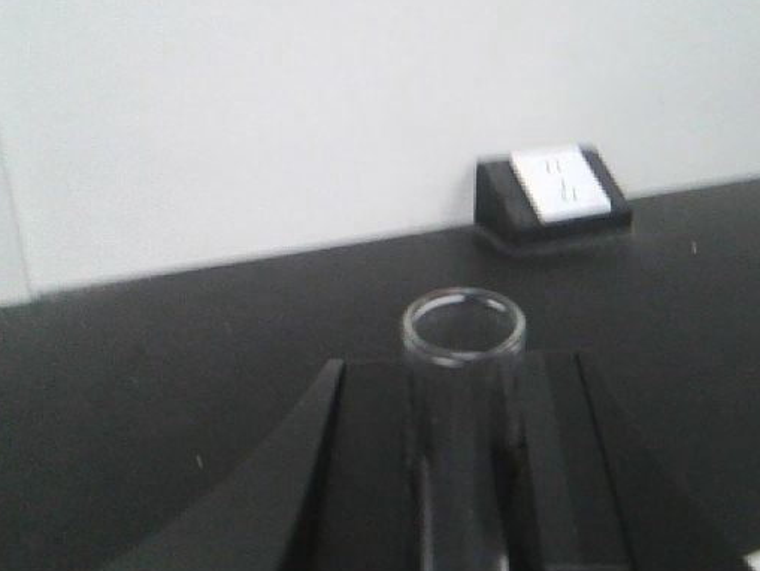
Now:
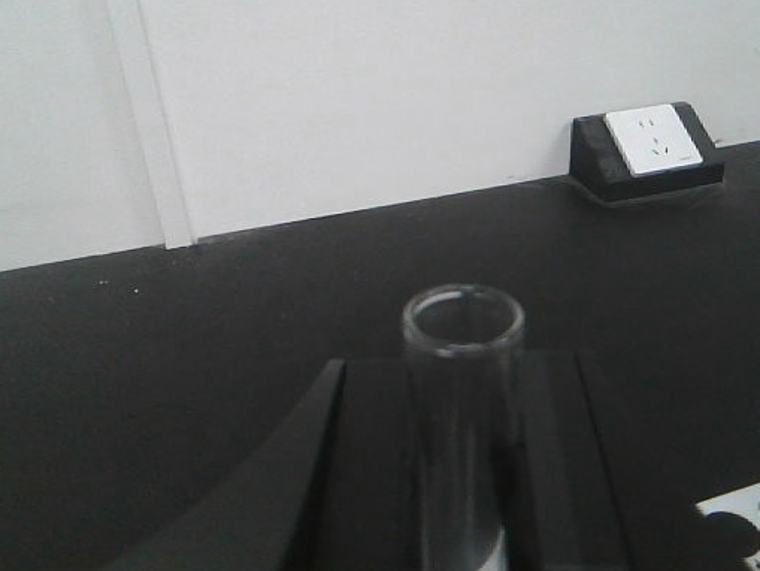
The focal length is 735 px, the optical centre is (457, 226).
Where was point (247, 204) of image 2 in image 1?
[100, 252]
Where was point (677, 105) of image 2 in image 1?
[584, 150]
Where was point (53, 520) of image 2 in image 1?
out of view
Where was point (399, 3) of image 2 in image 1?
[286, 28]
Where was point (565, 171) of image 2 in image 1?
[469, 217]
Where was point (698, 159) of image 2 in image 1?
[606, 207]
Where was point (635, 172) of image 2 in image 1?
[544, 220]
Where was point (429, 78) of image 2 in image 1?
[320, 112]
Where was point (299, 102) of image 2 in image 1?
[167, 134]
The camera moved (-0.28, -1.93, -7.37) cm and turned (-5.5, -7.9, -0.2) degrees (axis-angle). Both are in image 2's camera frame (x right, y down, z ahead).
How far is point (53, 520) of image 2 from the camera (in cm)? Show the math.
In image 1: out of view, so can't triangulate
Depth by eye ~ 42.8 cm
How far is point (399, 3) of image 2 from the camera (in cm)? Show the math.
In image 1: (286, 28)
Lens distortion: small
Corrected for the turn = (286, 28) rotated by (5.5, 7.9, 0.2) degrees = (387, -45)
Parallax in y = -45 - 3 = -48 px
Pixels from centre = -45 - 226 = -271 px
Depth = (focal length * move down - pixels from centre * move ahead) / parallax = (735 * (-1.93) - (-271) * (-7.37)) / (-48) = (-1418.55 - 1997.27) / (-48) = -3415.82 / (-48) = 71.2 cm
